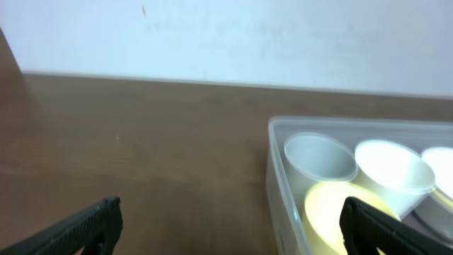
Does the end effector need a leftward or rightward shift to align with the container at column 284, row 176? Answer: Right, I think.
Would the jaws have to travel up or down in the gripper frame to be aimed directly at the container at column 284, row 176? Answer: Move down.
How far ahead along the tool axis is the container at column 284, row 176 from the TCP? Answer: 9.3 cm along the approach axis.
